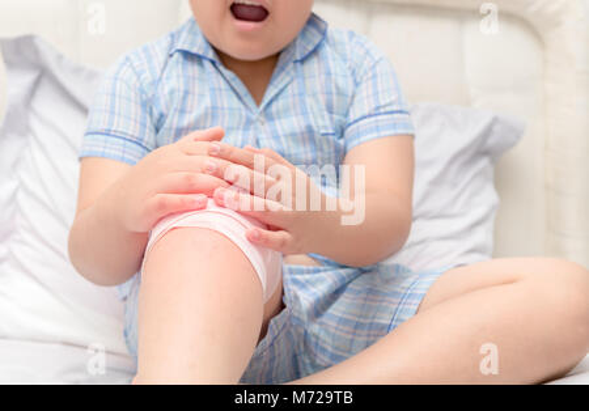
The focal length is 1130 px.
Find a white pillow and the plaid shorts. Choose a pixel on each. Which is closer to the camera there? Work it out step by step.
White pillow: pixel (456, 185), depth ≈ 154.1 cm
Plaid shorts: pixel (323, 316), depth ≈ 121.7 cm
Comparison: 121.7 < 154.1
Answer: plaid shorts
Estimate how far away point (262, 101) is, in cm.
133.2
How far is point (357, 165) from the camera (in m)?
1.286
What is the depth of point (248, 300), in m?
1.020
